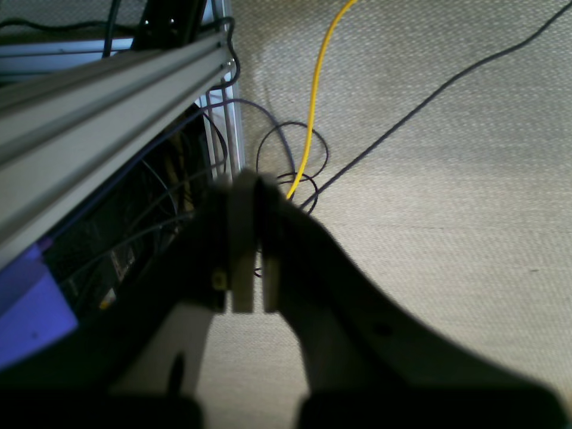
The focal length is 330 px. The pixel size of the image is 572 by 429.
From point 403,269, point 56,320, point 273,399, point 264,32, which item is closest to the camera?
point 56,320

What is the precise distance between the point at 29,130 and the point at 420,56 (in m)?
0.617

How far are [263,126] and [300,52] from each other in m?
0.153

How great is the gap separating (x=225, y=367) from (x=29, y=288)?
3.817ft

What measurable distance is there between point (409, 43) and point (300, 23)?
19.1 cm

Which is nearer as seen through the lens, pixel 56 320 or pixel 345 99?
pixel 56 320

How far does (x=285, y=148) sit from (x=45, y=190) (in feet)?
1.839

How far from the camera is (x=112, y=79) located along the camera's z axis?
0.225m

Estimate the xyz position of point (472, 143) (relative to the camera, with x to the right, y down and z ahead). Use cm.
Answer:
(36.2, -13.9, 67.8)

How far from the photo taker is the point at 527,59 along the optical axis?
1.951ft

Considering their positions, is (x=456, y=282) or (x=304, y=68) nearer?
(x=304, y=68)

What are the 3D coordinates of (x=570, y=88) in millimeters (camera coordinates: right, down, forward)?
(496, -222, 617)

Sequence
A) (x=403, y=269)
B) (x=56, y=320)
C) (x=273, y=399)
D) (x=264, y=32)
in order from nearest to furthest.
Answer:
(x=56, y=320) < (x=264, y=32) < (x=403, y=269) < (x=273, y=399)

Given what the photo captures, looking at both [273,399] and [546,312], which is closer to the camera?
[546,312]

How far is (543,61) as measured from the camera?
0.596 metres

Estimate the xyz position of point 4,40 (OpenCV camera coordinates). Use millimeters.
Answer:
(-560, -347, 592)

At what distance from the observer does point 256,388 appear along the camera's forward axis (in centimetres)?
123.8

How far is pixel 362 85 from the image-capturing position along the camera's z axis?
0.625 metres

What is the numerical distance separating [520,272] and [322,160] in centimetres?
57.0

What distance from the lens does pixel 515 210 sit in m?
0.754

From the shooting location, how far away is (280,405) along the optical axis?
129.5 centimetres

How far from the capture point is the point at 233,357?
113.0 cm

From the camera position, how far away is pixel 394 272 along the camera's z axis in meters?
0.868
